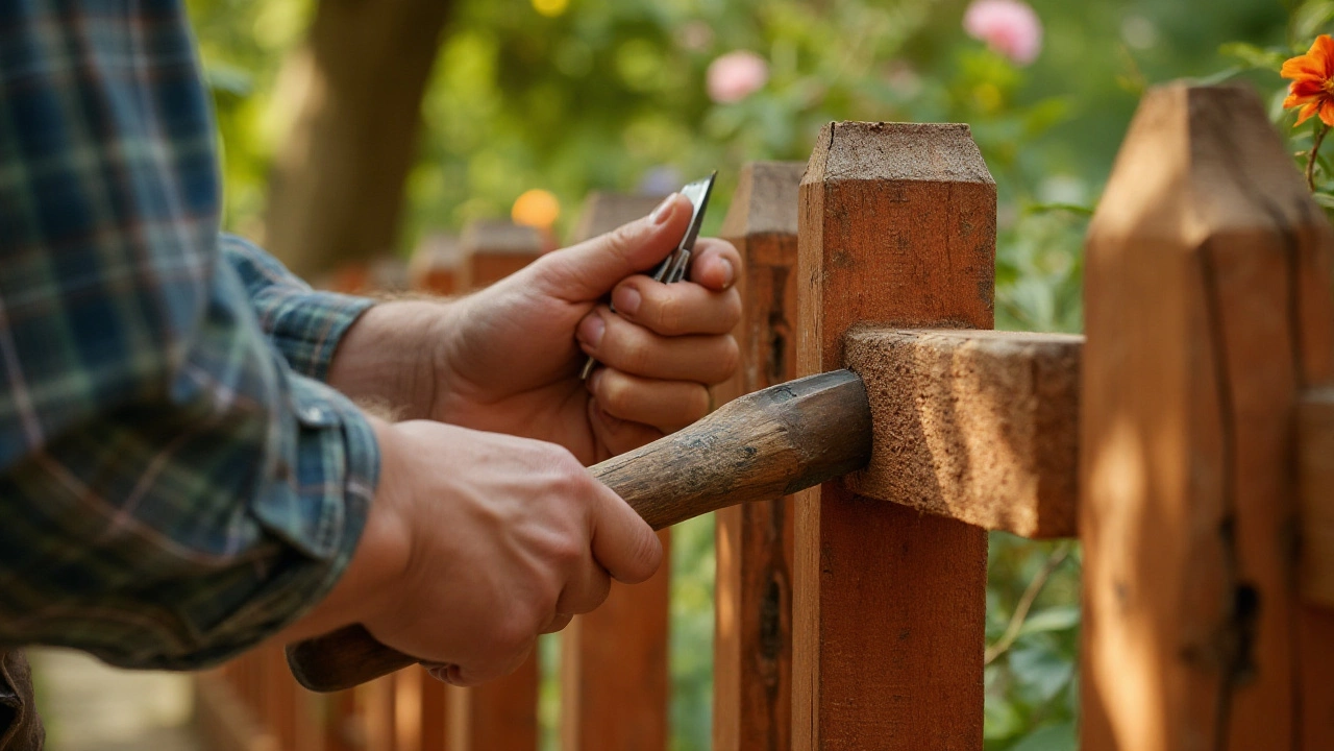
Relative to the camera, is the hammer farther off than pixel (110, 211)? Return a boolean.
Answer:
True
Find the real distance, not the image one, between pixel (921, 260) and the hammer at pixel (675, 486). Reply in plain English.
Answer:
The distance from pixel (921, 260) to the hammer at pixel (675, 486) is 117 mm.
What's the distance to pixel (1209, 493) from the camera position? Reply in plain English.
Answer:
The range from the camera to pixel (1209, 493) is 480 mm.
